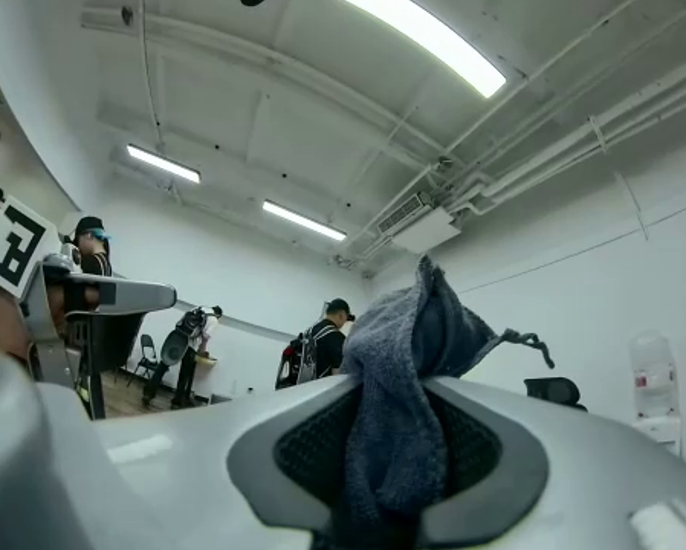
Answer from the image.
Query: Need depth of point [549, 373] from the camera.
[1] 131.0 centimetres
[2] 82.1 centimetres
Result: 1
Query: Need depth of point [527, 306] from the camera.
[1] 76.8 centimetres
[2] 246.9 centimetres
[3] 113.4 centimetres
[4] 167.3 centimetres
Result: 4
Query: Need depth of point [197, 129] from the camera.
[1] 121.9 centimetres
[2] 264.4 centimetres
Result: 2
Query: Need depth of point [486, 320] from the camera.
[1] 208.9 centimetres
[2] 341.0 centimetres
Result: 1
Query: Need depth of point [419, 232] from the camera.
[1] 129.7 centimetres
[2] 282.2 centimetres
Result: 2
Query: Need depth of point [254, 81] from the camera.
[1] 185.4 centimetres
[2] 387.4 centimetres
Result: 1
